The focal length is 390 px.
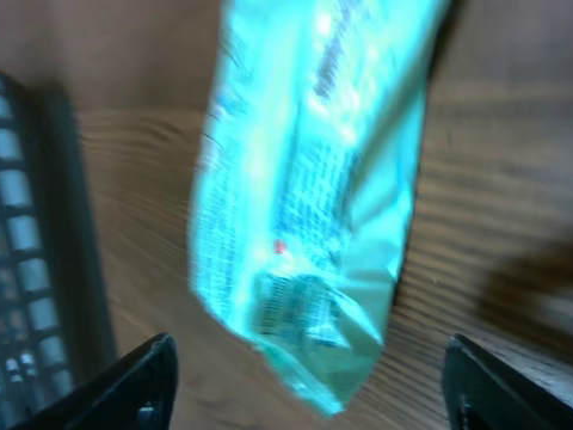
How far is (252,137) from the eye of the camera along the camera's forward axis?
0.12 meters

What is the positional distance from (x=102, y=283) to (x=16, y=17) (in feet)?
0.94

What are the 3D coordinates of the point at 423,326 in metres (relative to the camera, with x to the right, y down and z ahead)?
(0.042, 0.034, 0.117)

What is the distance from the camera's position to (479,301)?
0.10m

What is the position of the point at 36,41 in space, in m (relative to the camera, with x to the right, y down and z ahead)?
(-0.234, -0.163, 0.373)

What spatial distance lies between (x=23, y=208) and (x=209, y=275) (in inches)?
10.01

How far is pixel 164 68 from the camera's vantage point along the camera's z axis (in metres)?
0.20

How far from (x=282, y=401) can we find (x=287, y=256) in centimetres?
10.4

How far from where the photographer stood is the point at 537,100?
82 millimetres

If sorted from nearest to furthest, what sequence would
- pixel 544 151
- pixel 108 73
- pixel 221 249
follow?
pixel 544 151 → pixel 221 249 → pixel 108 73

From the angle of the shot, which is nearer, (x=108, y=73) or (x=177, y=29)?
(x=177, y=29)

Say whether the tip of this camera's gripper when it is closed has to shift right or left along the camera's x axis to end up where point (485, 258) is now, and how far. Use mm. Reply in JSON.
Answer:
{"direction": "right", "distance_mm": 47}

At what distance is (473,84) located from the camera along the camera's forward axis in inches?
3.62

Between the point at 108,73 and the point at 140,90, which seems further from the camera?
the point at 108,73

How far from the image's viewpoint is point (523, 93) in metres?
0.08

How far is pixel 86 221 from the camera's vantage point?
14.32 inches

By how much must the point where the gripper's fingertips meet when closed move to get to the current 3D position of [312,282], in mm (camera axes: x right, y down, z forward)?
(3, -14, 20)

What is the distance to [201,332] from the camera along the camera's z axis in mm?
237

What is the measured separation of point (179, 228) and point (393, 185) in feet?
0.50

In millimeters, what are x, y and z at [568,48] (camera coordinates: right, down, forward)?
(59, -35, 76)

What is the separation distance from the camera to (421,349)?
0.392 feet

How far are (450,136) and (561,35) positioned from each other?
3.1 centimetres

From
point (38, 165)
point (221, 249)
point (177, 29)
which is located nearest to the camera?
point (221, 249)

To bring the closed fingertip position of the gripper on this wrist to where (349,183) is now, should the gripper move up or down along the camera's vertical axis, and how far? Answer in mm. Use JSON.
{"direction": "up", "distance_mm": 43}

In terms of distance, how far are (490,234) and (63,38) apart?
1.134ft

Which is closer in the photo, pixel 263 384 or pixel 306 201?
pixel 306 201

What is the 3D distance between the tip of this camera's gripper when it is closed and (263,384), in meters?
0.11
